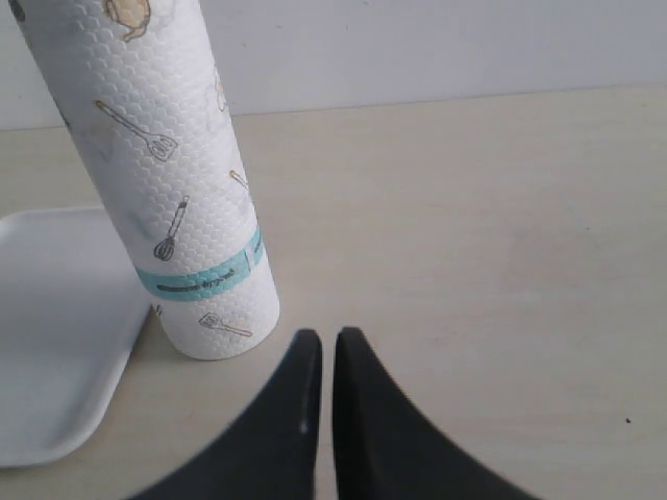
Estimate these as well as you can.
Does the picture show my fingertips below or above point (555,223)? below
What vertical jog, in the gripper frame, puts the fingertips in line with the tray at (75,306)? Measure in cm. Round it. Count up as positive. -12
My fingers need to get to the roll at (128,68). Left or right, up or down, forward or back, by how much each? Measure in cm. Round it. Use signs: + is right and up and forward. [-9, 6, 14]
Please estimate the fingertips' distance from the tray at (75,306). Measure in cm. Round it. 34
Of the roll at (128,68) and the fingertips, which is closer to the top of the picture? the roll at (128,68)
